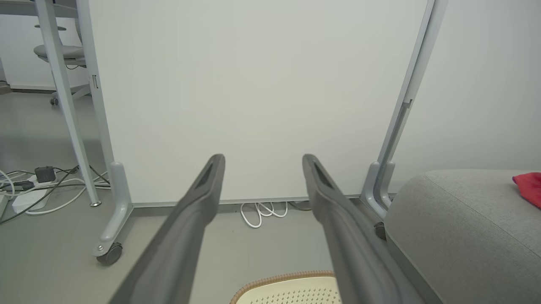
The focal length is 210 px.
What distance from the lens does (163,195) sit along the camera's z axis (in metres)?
0.731

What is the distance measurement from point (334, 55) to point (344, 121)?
228 mm

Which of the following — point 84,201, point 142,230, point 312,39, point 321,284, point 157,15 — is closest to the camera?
point 321,284

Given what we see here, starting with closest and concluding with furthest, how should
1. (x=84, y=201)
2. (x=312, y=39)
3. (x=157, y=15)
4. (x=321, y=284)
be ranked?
1. (x=321, y=284)
2. (x=157, y=15)
3. (x=312, y=39)
4. (x=84, y=201)

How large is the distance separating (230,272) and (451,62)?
1028mm

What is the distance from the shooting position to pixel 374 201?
859 mm

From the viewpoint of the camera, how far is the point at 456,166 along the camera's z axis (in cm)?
93.7

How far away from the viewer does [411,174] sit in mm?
908

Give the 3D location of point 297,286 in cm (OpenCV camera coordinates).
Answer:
(6.4, 32.2, 46.4)

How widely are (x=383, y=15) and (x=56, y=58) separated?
3.394ft

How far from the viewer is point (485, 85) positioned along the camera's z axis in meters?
0.780

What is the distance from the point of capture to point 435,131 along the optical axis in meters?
0.832

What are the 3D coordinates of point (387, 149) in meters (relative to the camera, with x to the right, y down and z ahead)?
(0.477, 0.018, 0.829)

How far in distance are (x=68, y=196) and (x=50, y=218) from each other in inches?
5.19

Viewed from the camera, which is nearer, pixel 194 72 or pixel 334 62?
pixel 194 72

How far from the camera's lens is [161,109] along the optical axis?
2.015 feet

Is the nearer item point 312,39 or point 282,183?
point 312,39

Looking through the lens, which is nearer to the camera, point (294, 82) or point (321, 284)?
point (321, 284)

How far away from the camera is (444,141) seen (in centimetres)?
86.2

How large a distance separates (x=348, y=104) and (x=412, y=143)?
1.195ft

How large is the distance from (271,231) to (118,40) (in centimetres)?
75.5

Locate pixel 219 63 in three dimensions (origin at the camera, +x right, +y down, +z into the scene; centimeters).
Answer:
(-14.3, -23.6, 59.2)

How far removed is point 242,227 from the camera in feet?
2.535
